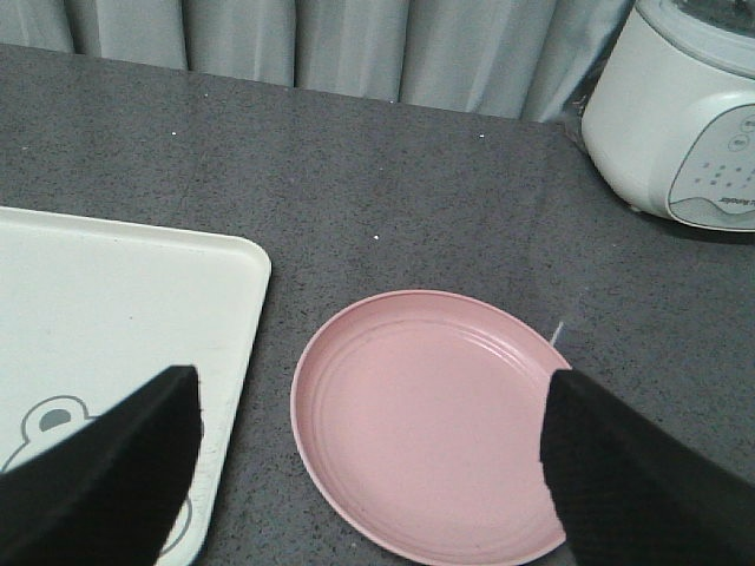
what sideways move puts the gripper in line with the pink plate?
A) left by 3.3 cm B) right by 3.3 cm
B
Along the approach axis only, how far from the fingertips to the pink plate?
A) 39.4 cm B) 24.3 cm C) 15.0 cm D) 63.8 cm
B
